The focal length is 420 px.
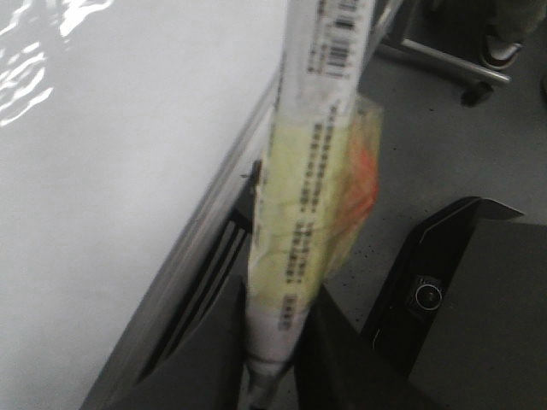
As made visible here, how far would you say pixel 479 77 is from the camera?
3.410ft

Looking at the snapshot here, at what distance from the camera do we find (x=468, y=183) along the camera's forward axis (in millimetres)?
1036

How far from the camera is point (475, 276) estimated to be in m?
0.734

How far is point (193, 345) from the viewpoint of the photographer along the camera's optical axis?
0.079 meters

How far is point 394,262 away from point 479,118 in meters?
0.427

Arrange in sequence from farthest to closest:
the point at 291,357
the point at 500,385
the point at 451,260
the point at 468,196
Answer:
the point at 468,196 > the point at 451,260 > the point at 500,385 > the point at 291,357

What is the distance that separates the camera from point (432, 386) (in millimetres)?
703

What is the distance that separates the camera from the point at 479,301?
0.688 meters

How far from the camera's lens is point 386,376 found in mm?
71

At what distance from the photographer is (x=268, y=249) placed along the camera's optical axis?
88 mm

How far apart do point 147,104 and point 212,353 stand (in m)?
0.153

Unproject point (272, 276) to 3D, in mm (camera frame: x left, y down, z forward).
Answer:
(0, 19, 90)

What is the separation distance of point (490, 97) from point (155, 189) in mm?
1083

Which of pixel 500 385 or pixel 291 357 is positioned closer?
pixel 291 357

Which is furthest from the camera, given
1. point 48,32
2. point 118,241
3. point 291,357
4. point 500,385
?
point 500,385

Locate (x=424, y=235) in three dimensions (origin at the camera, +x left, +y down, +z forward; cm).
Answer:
(-32.1, 10.1, 90.5)

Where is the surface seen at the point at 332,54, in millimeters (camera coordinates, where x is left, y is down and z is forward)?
(-10, -24, 74)

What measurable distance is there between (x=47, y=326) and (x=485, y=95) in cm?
109.8

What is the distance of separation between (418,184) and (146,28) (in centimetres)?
95.0

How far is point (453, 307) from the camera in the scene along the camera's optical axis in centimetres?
75.3

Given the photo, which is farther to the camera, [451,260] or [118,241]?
[451,260]

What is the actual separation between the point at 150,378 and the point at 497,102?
119.0 cm
